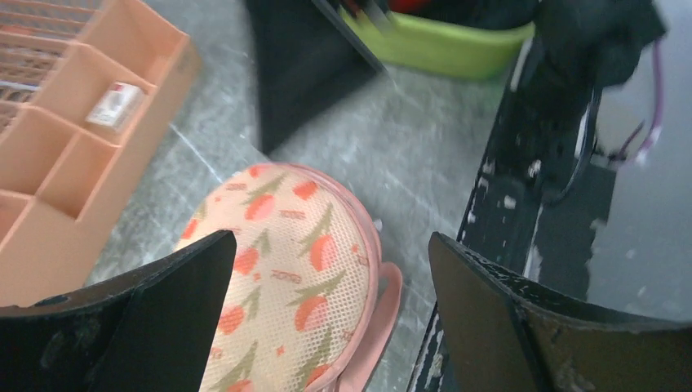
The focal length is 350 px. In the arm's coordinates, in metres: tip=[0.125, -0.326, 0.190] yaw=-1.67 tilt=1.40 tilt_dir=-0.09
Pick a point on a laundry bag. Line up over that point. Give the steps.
Laundry bag: at (306, 322)
Where the gripper would land: (338, 306)
Gap right in the image ≈ -0.024 m
Gap up in the image ≈ -0.011 m
Image right, in the arm's axes = (cos(yaw), sin(yaw)) = (cos(-1.67), sin(-1.67)) = (-0.099, -0.995)
Image up, in the arm's axes = (-sin(yaw), cos(yaw)) = (0.995, -0.099)
Move = gap right × image right + gap up × image up = -0.024 × (-0.099, -0.995) + (-0.011) × (0.995, -0.099) = (-0.009, 0.025) m
New position = tip + move = (0.125, -0.326) + (-0.009, 0.025) = (0.116, -0.301) m
Distance to move = √((-0.009)² + 0.025²) = 0.027 m
Lined up before moving (within 0.02 m)? 0.027 ≥ 0.02, so no
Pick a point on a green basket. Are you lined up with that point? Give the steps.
Green basket: at (443, 48)
Where the gripper would land: (338, 306)
Gap right in the image ≈ 0.104 m
Gap up in the image ≈ 0.258 m
Image right, in the arm's axes = (cos(yaw), sin(yaw)) = (cos(-1.67), sin(-1.67)) = (-0.099, -0.995)
Image up, in the arm's axes = (-sin(yaw), cos(yaw)) = (0.995, -0.099)
Move = gap right × image right + gap up × image up = 0.104 × (-0.099, -0.995) + 0.258 × (0.995, -0.099) = (0.246, -0.129) m
New position = tip + move = (0.125, -0.326) + (0.246, -0.129) = (0.371, -0.455) m
Distance to move = √(0.246² + (-0.129)²) = 0.278 m
Lined up (within 0.02 m)? 0.278 ≥ 0.02, so no
